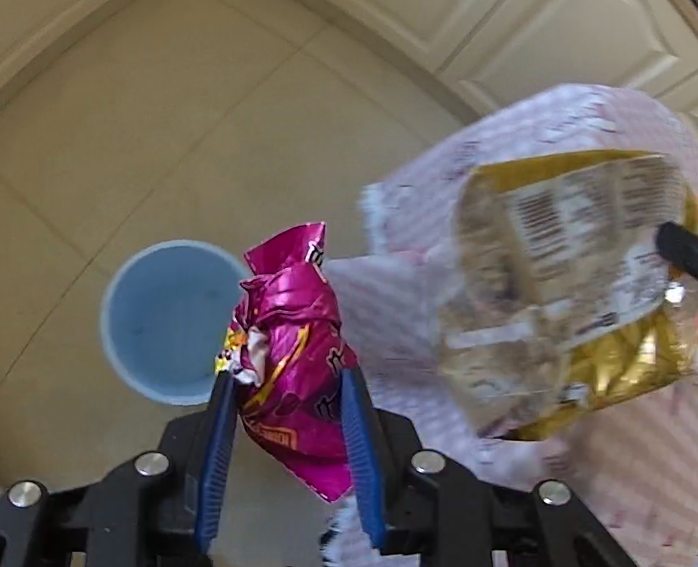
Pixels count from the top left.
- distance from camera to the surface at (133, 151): 83.5 centimetres
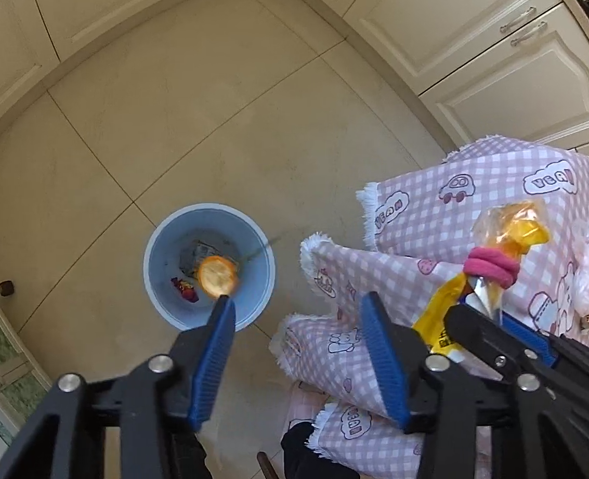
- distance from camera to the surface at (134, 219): 75.1 centimetres
